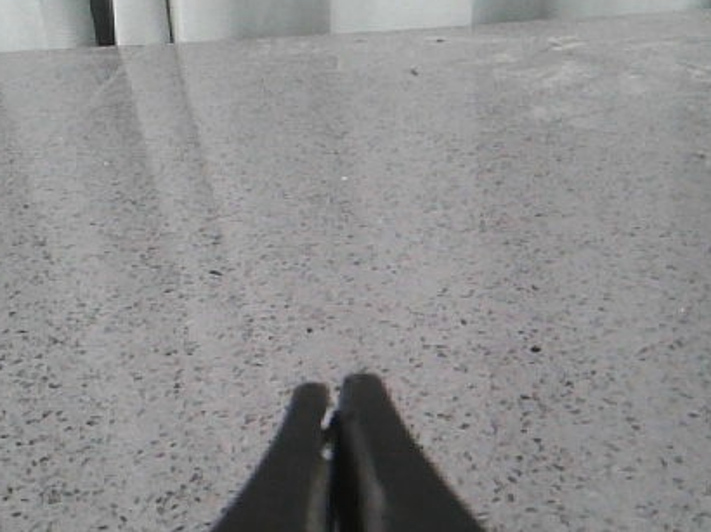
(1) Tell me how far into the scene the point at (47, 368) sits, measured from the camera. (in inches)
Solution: 11.1 inches
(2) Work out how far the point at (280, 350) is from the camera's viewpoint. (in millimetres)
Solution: 284 millimetres
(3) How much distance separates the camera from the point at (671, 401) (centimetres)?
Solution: 25.2 centimetres
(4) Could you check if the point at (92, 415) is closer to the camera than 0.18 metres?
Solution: no
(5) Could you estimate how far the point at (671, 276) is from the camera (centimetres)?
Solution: 31.0 centimetres
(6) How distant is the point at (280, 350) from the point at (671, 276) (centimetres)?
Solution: 14.2 centimetres
